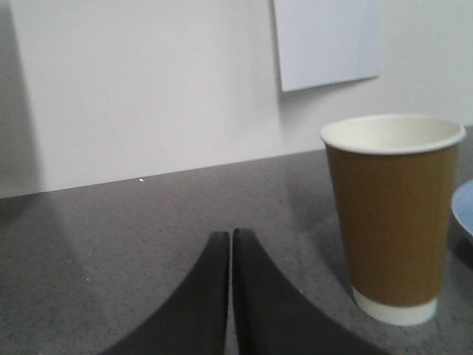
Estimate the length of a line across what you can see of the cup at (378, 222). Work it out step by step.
Actual size ≈ 14.8 cm
Endpoints: (364, 311), (395, 115)
Apparent size = sqrt((395 - 364)^2 + (311 - 115)^2) = 198 px
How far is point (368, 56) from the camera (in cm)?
61.5
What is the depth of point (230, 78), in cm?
62.0
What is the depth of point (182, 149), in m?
0.652
